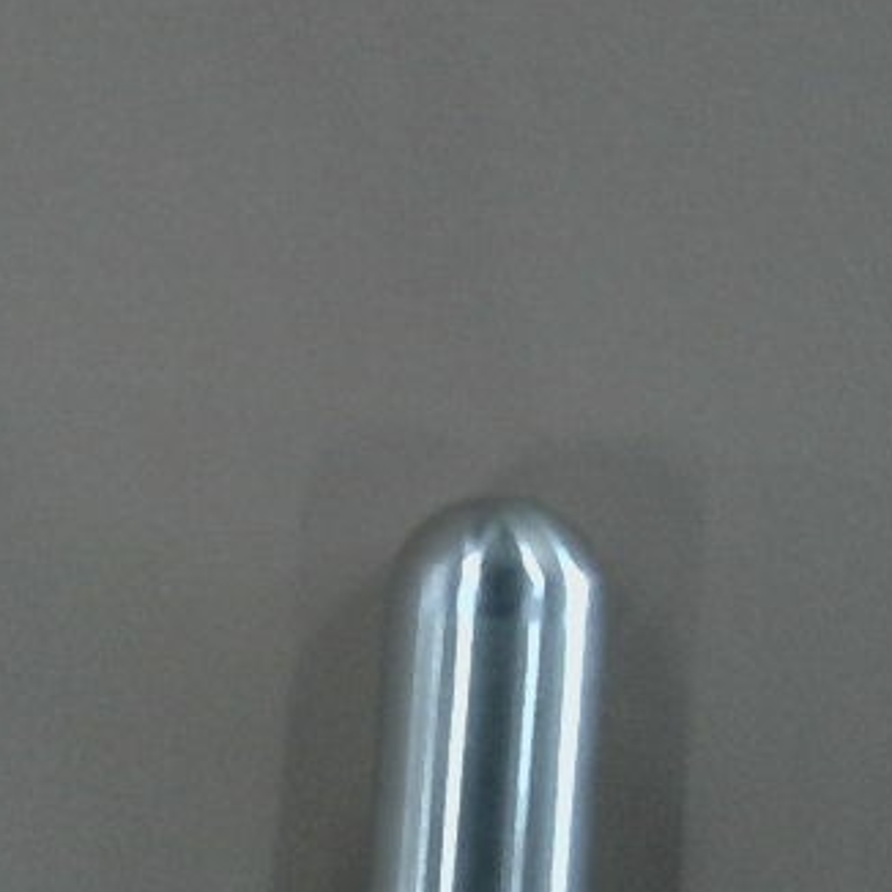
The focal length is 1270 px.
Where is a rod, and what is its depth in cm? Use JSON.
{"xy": [493, 658], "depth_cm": 13.7}
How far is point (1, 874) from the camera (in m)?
0.152
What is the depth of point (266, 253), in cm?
15.2
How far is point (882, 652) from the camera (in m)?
0.156
